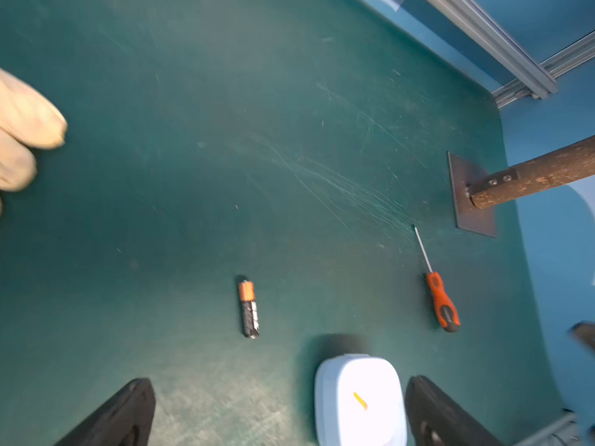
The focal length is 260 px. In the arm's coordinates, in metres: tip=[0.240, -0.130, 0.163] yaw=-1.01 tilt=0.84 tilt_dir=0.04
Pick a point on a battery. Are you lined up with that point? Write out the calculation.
Battery: at (246, 285)
Spot straight below the gripper: (196, 333)
Offset right in the picture ~ 0.041 m
Offset up in the picture ~ 0.037 m
Picture right, in the arm's axes = (cos(yaw), sin(yaw)) = (cos(-1.01), sin(-1.01)) = (0.532, -0.847)
Picture up, in the arm's axes = (-sin(yaw), cos(yaw)) = (0.847, 0.532)
Move = offset right * picture right + offset up * picture up = 0.041 * (0.532, -0.847) + 0.037 * (0.847, 0.532) = (0.053, -0.015) m
New position = tip + move = (0.240, -0.130) + (0.053, -0.015) = (0.293, -0.145) m
Length of the move = sqrt(0.053**2 + (-0.015)**2) = 0.055 m
Lined up (within 0.02 m)? 0.055 >= 0.02, so no
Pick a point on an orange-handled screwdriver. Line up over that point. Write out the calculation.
Orange-handled screwdriver: at (447, 316)
Spot straight below the gripper: (196, 333)
Offset right in the picture ~ 0.342 m
Offset up in the picture ~ 0.003 m
Picture right, in the arm's axes = (cos(yaw), sin(yaw)) = (cos(-1.01), sin(-1.01)) = (0.532, -0.847)
Picture up, in the arm's axes = (-sin(yaw), cos(yaw)) = (0.847, 0.532)
Move = offset right * picture right + offset up * picture up = 0.342 * (0.532, -0.847) + 0.003 * (0.847, 0.532) = (0.184, -0.288) m
New position = tip + move = (0.240, -0.130) + (0.184, -0.288) = (0.424, -0.418) m
Length of the move = sqrt(0.184**2 + (-0.288)**2) = 0.342 m
Lined up already (within 0.02 m)? 0.342 >= 0.02, so no
